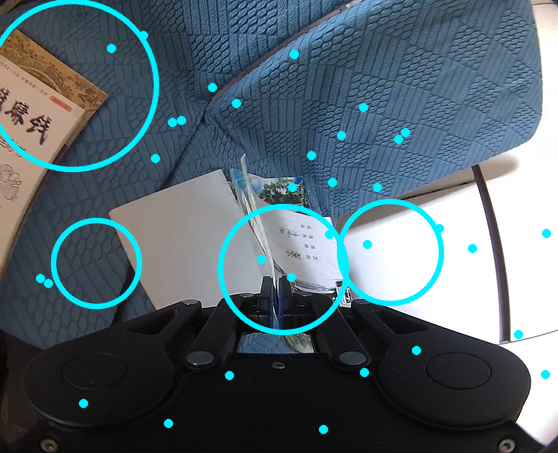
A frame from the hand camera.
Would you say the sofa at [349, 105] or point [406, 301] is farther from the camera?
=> Point [406, 301]
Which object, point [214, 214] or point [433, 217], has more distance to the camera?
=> Point [433, 217]
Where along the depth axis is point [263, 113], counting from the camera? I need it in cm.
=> Approx. 35.4 cm
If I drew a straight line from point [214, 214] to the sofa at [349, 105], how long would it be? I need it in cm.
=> Approx. 23.7 cm
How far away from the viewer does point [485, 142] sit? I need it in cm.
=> Approx. 34.4 cm
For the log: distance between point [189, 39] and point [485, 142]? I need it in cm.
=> Approx. 49.9 cm
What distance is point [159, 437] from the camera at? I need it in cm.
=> Approx. 3.4 cm
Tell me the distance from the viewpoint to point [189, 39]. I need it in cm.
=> Approx. 27.2 cm
